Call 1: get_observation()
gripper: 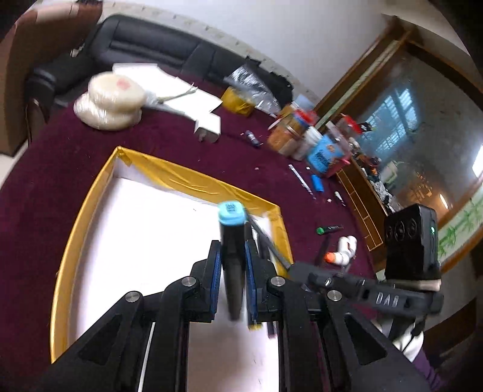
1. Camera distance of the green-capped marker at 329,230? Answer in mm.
391 mm
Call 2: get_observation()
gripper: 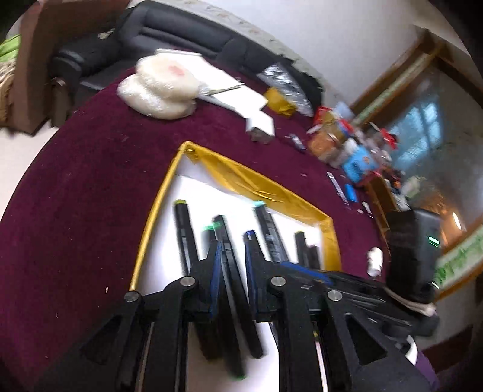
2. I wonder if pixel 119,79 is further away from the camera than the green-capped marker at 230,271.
yes
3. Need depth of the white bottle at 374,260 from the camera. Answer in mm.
338 mm
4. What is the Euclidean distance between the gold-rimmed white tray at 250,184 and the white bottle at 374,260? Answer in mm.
390 mm
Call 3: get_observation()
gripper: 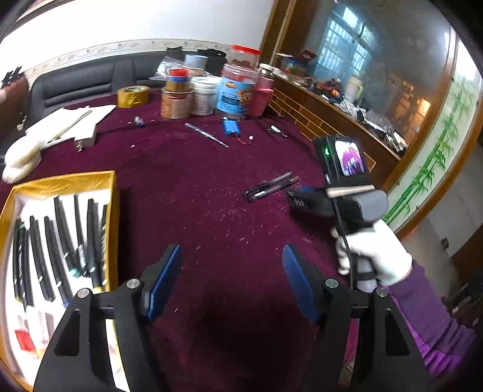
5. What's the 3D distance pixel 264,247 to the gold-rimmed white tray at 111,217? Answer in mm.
205 mm
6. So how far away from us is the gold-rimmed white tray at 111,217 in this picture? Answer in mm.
187 mm
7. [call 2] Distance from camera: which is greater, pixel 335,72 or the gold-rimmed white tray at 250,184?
pixel 335,72
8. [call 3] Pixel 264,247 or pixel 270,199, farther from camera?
pixel 270,199
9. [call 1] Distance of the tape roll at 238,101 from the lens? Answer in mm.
497 mm
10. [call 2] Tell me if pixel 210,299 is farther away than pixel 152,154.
no
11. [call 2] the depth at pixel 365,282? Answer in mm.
150 mm
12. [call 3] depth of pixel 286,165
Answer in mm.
415 mm
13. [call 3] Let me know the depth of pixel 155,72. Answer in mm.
1074 mm
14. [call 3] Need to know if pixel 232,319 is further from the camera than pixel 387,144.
no
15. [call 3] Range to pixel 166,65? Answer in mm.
1063 mm
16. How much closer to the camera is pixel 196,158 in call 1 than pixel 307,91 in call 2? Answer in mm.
998 mm
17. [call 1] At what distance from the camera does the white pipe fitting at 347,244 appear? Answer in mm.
364 mm
